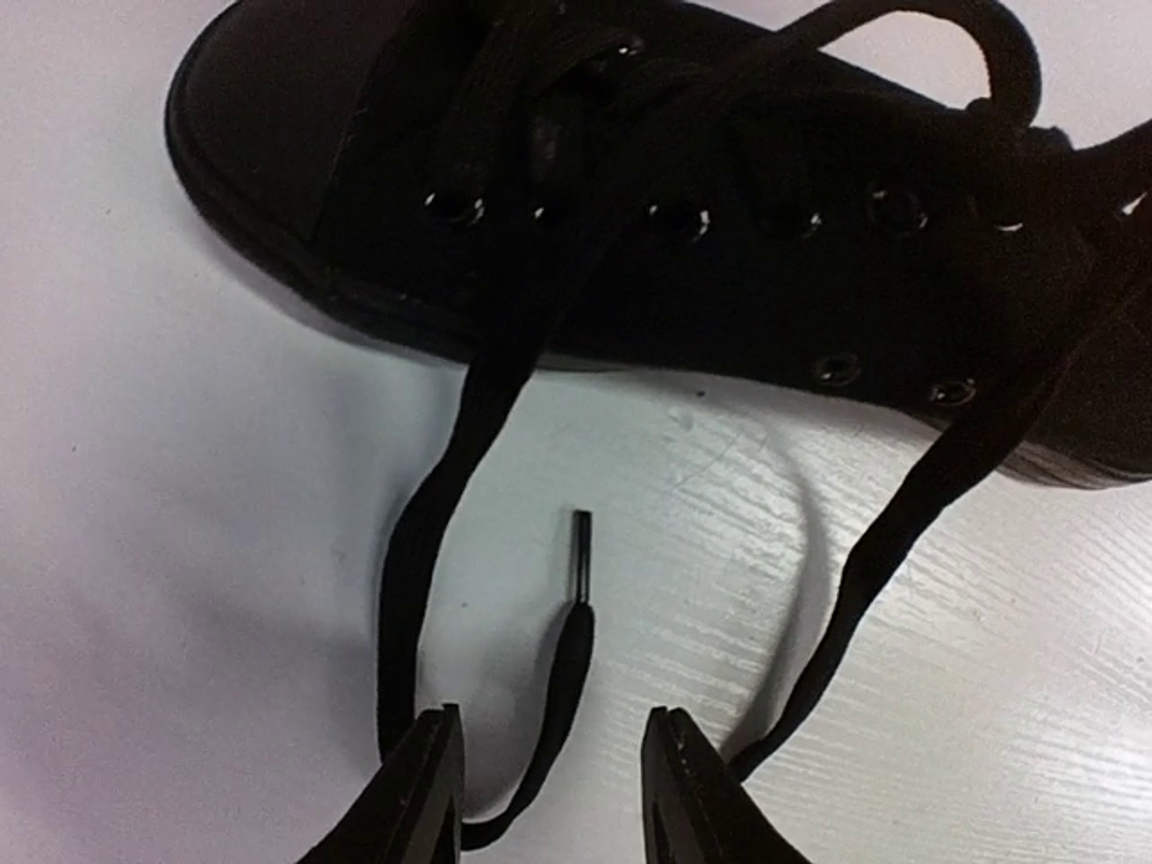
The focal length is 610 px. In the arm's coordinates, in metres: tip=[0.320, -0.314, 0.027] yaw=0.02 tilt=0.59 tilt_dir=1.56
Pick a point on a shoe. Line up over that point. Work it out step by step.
Shoe: at (510, 188)
Where the gripper would land: (560, 689)
Error right in the picture: about -0.008 m
Error up in the picture: about 0.083 m
Picture right, in the arm's axes = (cos(yaw), sin(yaw)) = (cos(0.02), sin(0.02)) = (1.000, 0.020)
Picture up, in the arm's axes = (-sin(yaw), cos(yaw)) = (-0.020, 1.000)
Move = error right * picture right + error up * picture up = -0.008 * (1.000, 0.020) + 0.083 * (-0.020, 1.000) = (-0.010, 0.083) m
Target = tip + move = (0.320, -0.314) + (-0.010, 0.083) = (0.310, -0.231) m
Distance to move = sqrt((-0.010)^2 + 0.083^2) = 0.084 m
Lined up to begin with (within 0.02 m)? 0.084 >= 0.02, so no
